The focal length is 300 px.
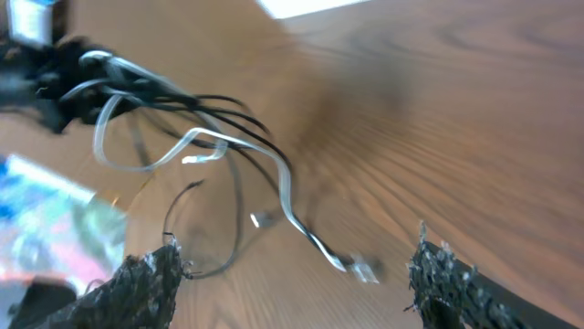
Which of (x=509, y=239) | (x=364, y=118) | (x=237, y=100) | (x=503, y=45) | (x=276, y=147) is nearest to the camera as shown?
(x=509, y=239)

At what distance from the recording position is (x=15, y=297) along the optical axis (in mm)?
408

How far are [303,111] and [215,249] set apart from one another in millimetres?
266

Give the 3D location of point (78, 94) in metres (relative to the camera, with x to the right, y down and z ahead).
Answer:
(-0.206, -0.066, 0.286)

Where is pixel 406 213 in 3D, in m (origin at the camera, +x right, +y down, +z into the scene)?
(0.108, 0.047, 0.272)

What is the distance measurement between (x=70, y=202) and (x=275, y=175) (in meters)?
0.792

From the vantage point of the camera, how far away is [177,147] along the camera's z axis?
948mm

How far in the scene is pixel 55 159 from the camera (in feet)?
2.784

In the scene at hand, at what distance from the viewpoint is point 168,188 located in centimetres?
78.6

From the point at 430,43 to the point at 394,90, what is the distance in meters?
0.077

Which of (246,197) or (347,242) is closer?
(347,242)

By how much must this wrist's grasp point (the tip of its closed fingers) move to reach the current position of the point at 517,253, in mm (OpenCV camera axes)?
(155, 27, 104)

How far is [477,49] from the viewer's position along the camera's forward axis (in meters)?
0.320

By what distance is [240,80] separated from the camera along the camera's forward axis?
86.8 cm

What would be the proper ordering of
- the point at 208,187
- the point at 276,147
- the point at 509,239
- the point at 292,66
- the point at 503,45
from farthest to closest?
the point at 292,66 → the point at 208,187 → the point at 276,147 → the point at 503,45 → the point at 509,239

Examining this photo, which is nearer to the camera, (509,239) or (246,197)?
(509,239)

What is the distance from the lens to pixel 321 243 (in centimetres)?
32.2

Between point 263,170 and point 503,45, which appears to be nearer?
point 503,45

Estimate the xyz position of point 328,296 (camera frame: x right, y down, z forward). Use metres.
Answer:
(0.038, 0.127, 0.281)

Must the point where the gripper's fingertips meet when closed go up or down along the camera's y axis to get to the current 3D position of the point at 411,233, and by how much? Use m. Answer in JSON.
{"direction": "down", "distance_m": 0.027}

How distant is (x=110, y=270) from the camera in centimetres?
102.6

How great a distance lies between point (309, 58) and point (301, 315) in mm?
493

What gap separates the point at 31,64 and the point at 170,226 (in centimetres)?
43.0

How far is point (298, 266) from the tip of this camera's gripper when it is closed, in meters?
0.245

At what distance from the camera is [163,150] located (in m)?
0.967

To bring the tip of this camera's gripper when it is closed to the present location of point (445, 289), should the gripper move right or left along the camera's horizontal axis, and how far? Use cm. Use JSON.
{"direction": "right", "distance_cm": 4.0}

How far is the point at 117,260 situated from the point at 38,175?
14.66 inches
